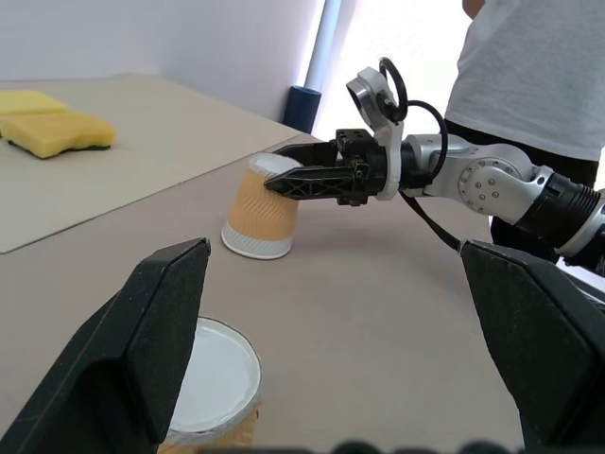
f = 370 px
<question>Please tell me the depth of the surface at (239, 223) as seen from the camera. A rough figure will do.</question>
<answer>approximately 0.35m</answer>
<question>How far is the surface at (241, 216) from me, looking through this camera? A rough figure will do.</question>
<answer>approximately 0.35m</answer>
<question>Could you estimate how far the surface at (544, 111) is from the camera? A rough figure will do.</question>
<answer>approximately 0.78m</answer>
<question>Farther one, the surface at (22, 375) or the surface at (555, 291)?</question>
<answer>the surface at (22, 375)</answer>
